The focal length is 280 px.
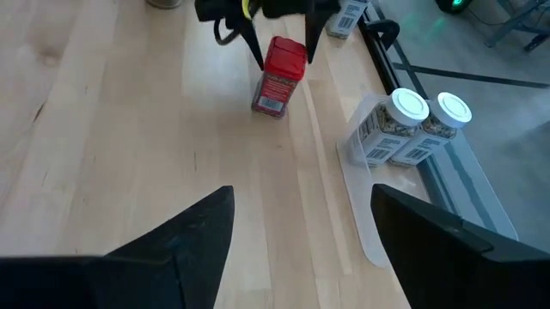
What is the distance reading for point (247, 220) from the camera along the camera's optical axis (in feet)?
0.985

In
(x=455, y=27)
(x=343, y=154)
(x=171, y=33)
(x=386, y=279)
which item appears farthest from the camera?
(x=455, y=27)

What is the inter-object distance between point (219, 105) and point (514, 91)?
2.940 m

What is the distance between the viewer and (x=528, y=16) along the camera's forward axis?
270.1 centimetres

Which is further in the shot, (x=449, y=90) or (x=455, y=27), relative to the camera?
(x=455, y=27)

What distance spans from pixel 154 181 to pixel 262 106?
6.37 inches

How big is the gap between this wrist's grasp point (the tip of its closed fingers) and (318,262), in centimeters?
21.5

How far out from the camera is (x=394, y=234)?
91mm

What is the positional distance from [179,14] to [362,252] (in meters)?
0.434

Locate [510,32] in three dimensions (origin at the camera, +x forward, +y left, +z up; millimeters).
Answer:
(2940, -2499, 1316)

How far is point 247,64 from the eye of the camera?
42.0cm

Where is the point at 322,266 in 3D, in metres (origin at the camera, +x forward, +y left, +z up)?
(0.297, -0.052, -0.117)

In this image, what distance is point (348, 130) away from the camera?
14.47 inches

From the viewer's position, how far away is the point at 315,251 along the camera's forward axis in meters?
0.303

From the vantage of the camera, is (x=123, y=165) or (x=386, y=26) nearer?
(x=123, y=165)

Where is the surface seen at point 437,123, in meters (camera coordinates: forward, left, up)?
(0.320, -0.188, 0.038)

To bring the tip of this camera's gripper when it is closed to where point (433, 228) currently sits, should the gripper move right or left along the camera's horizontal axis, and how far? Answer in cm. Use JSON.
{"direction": "right", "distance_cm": 3.0}

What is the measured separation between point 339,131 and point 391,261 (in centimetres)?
32.1

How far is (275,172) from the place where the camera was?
0.339 m

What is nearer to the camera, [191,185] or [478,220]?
[191,185]

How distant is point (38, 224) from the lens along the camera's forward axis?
24.6cm

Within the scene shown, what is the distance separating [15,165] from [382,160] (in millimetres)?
398

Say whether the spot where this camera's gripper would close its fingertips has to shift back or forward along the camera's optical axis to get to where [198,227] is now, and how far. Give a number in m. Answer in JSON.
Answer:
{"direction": "back", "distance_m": 0.037}

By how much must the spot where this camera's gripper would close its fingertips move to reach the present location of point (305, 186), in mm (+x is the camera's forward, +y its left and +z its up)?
(231, -27, -18)

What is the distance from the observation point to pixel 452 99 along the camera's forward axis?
1.054ft

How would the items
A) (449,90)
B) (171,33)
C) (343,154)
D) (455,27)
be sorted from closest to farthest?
(343,154)
(171,33)
(449,90)
(455,27)

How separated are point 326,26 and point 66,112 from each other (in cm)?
42.9
